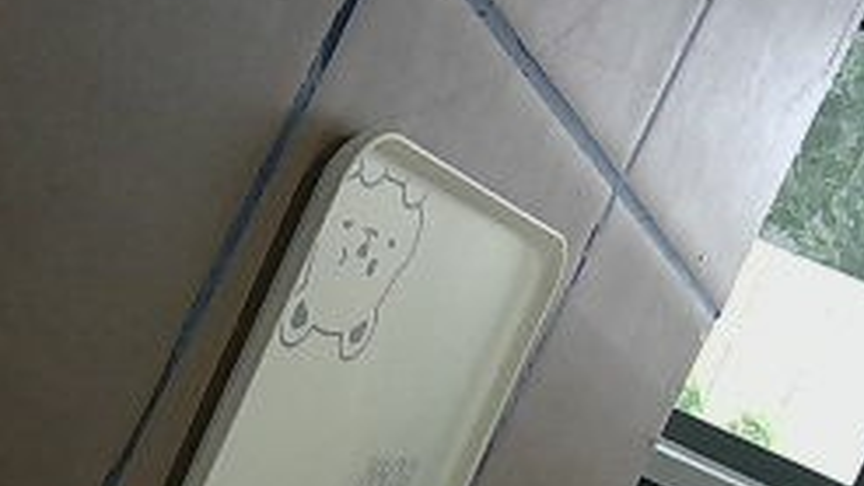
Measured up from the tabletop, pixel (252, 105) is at 0.0 centimetres.
